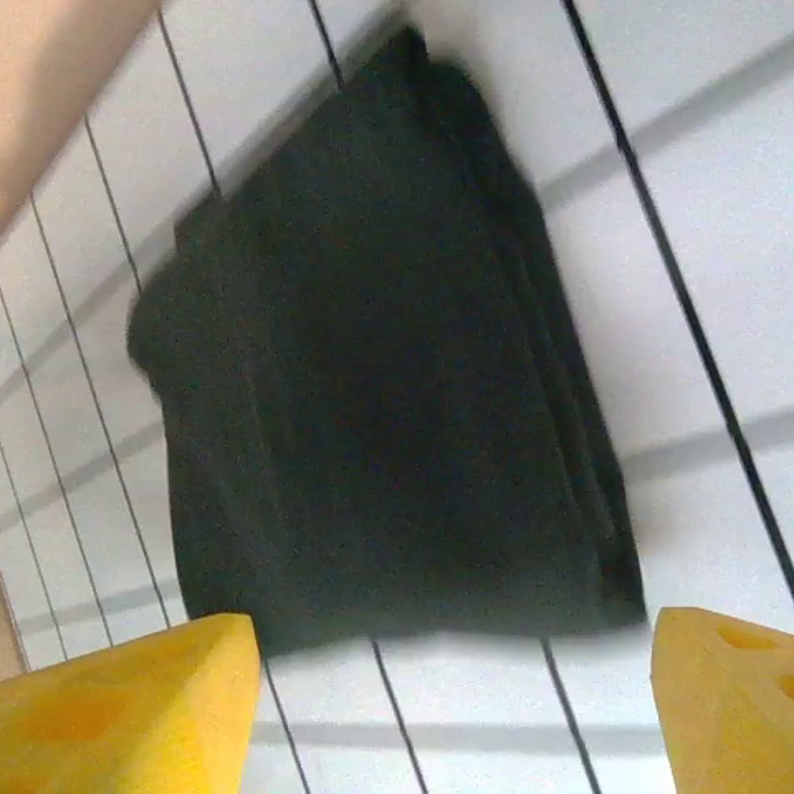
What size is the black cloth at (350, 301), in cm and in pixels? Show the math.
Real span ~ 21.6 cm
Edges: (310, 116), (422, 632)
Apparent span = sqrt((422 - 310)**2 + (632 - 116)**2) = 528 px
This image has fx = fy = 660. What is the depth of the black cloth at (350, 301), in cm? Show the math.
Depth = focal length * real span / apparent span = 660 * 21.6 / 528 = 27.0 cm
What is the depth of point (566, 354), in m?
0.227
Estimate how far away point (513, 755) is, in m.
0.282
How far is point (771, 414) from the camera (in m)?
0.199
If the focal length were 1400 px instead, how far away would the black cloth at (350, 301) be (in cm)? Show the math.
Depth = focal length * real span / apparent span = 1400 * 21.6 / 528 = 57.3 cm
